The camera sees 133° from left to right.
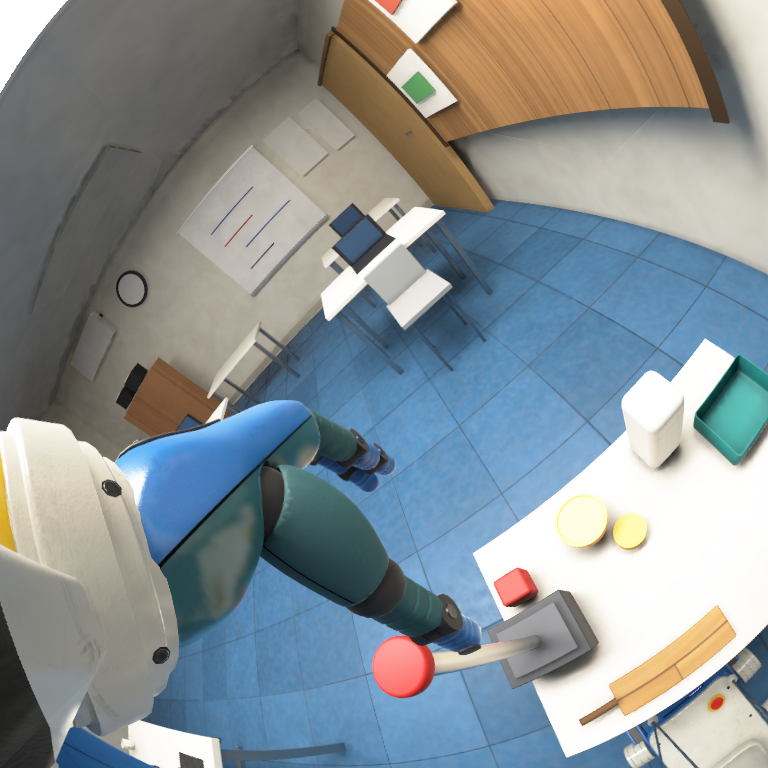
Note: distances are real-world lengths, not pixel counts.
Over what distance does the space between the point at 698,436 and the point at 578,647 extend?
0.437m

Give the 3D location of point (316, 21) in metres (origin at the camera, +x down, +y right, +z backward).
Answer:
(-3.821, -0.711, -1.889)

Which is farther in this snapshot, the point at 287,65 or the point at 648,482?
the point at 287,65

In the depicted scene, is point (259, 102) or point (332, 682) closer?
point (332, 682)

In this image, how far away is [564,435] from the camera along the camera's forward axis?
1.293m

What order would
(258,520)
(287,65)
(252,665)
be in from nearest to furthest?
(258,520)
(252,665)
(287,65)

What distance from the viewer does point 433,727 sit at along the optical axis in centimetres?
80.4

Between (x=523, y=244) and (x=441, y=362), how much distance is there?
1213mm

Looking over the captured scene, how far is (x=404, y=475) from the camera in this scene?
1.821 m

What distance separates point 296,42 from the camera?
2.548 meters

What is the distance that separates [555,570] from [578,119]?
2201 mm

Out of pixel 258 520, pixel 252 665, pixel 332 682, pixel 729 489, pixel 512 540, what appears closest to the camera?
pixel 258 520

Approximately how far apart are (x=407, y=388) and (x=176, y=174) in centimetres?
441.0

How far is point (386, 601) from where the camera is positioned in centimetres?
8.5

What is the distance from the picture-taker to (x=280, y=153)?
139.86 inches

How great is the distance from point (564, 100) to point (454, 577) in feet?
7.608

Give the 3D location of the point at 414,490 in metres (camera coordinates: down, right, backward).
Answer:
(0.573, 0.164, -1.706)

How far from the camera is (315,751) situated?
791 millimetres

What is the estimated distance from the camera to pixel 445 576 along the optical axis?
1.277 metres

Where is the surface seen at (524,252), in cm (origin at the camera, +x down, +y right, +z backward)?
(-100.9, 107.8, -223.5)

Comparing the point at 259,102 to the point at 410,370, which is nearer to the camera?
the point at 410,370

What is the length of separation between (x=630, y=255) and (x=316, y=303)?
4.266m

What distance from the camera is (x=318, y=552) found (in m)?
0.076
